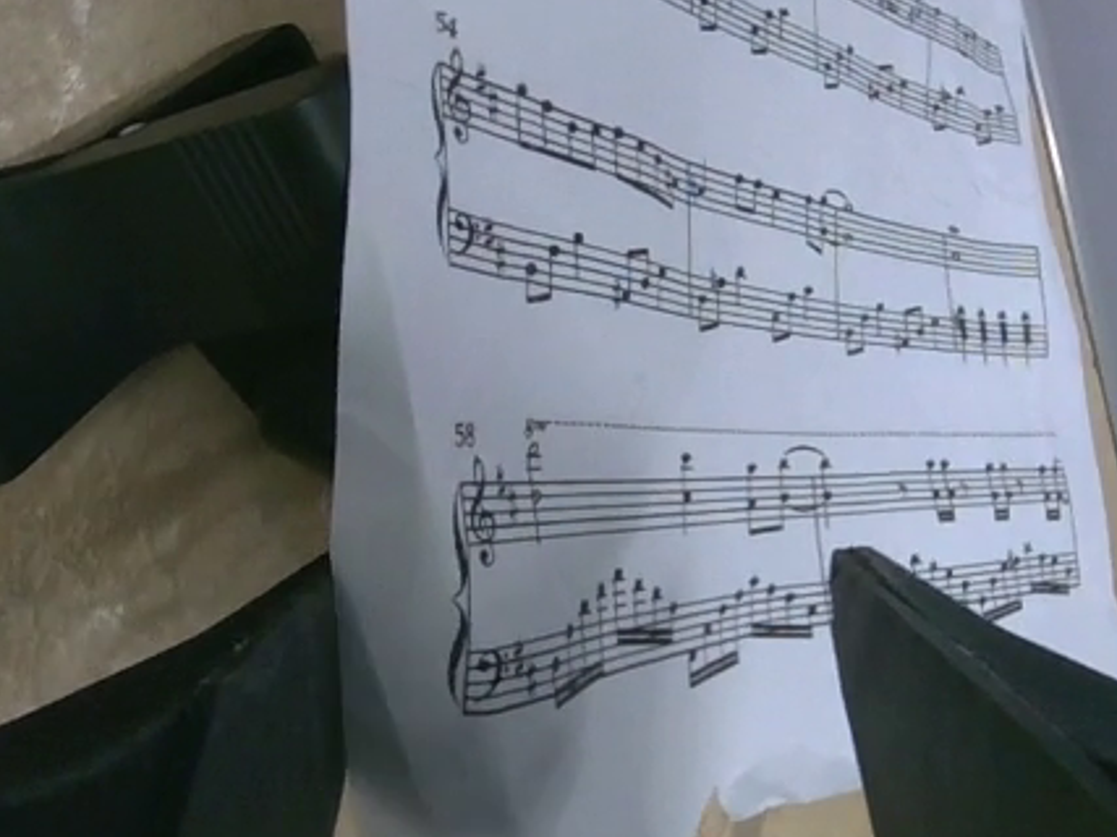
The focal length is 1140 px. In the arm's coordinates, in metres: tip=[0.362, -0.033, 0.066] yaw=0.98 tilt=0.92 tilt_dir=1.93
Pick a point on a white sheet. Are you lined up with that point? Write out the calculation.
White sheet: at (718, 184)
Going straight down, the gripper lands at: (572, 571)
Gap right in the image ≈ 0.043 m
Gap up in the image ≈ 0.054 m
Image right, in the arm's axes = (cos(yaw), sin(yaw)) = (cos(0.98), sin(0.98)) = (0.557, 0.830)
Image up, in the arm's axes = (-sin(yaw), cos(yaw)) = (-0.830, 0.557)
Move = gap right · image right + gap up · image up = 0.043 · (0.557, 0.830) + 0.054 · (-0.830, 0.557) = (-0.021, 0.066) m
Target = tip + move = (0.362, -0.033) + (-0.021, 0.066) = (0.341, 0.033) m
Distance to move = √((-0.021)² + 0.066²) = 0.069 m
Lined up (within 0.02 m)? 0.069 ≥ 0.02, so no
